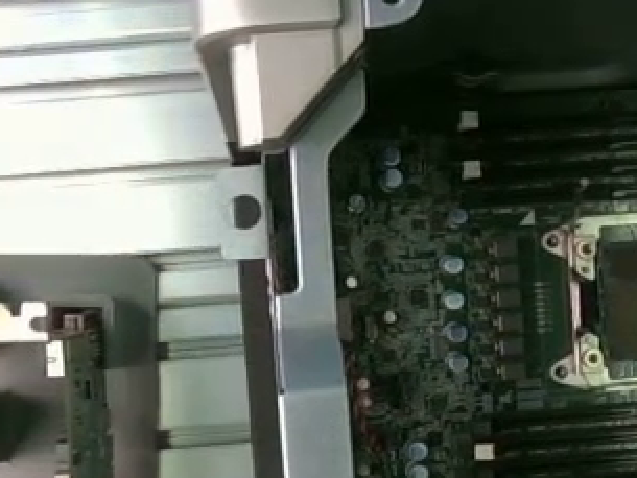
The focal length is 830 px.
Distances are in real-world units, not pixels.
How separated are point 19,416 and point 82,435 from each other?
3.17 inches

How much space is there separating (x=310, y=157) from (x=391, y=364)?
0.150 metres

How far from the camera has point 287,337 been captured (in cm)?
21.1

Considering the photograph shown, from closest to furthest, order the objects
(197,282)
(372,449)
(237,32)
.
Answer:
1. (237,32)
2. (372,449)
3. (197,282)

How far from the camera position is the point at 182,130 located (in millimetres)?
373

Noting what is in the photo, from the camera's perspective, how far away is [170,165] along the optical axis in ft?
1.219

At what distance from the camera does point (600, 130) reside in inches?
14.11

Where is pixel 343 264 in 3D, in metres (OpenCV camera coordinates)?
(0.011, 0.011, 0.350)

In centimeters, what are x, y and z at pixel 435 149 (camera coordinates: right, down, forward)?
(4.9, -3.7, 35.5)

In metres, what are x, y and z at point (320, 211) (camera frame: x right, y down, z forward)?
(0.001, -0.007, 0.219)

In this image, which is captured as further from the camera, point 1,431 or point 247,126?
point 1,431

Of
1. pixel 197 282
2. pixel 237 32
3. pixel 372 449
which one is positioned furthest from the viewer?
pixel 197 282

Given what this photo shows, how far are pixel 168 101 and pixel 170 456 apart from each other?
0.158 meters

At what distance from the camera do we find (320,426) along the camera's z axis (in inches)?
7.74

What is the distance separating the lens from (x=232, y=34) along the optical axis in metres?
0.211

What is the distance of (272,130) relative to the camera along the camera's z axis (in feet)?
0.683

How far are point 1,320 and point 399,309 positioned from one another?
0.553 ft

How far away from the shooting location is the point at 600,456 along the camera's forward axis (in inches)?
13.47

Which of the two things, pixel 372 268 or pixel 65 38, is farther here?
pixel 65 38

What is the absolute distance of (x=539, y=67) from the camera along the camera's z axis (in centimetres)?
33.6

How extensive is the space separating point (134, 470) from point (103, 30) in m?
0.196

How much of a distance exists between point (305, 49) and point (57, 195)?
0.198 meters
